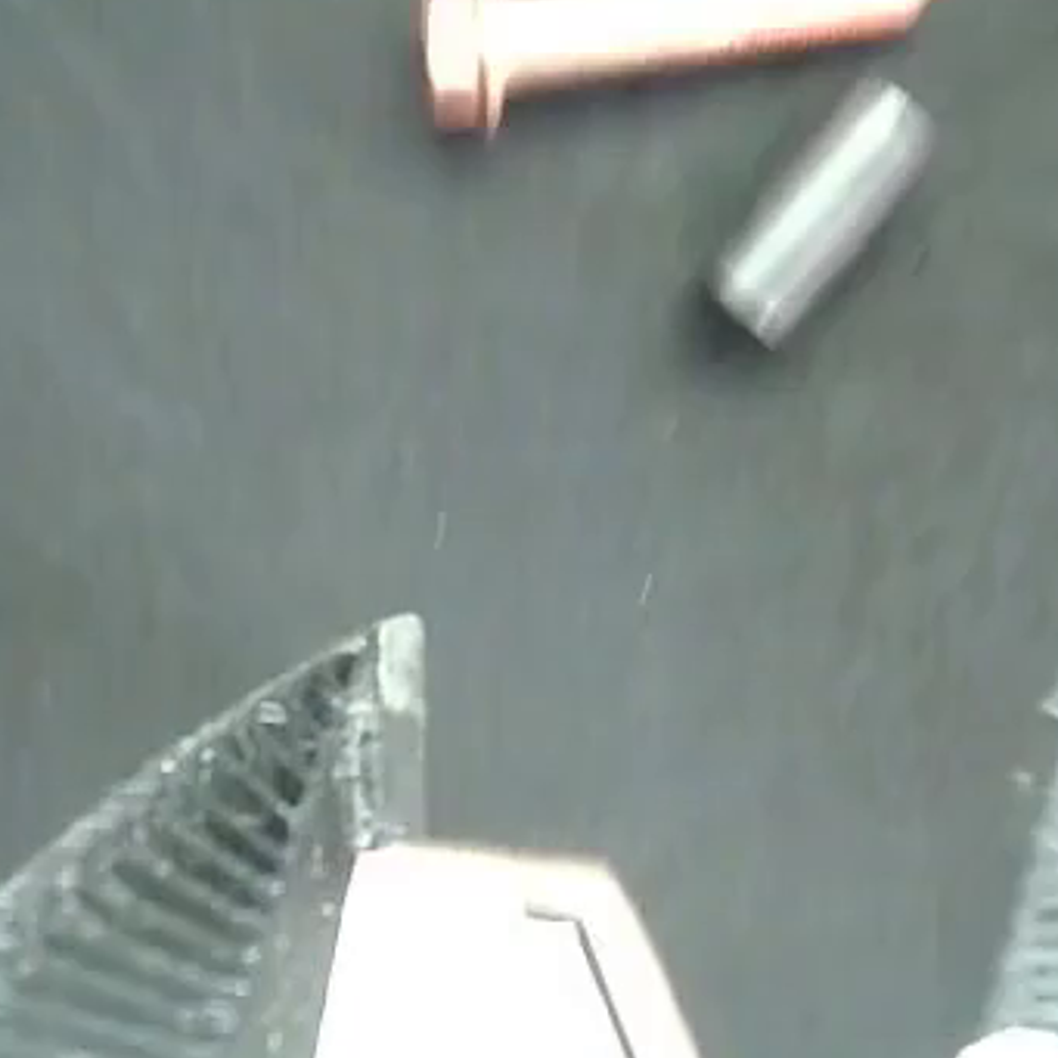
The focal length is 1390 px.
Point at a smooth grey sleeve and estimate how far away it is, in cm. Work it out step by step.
Location: (823, 212)
Endpoints: (735, 325), (912, 97)
Apparent size = sqrt((912 - 735)^2 + (325 - 97)^2) = 289 px
True size ≈ 4.5 cm
Distance from the camera = focal length * true size / apparent size = 1390 * 4.5 / 289 = 21.6 cm
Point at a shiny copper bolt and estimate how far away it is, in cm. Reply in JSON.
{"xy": [681, 17], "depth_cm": 21.2}
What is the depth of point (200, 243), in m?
0.218
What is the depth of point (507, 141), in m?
0.218
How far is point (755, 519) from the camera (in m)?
0.224
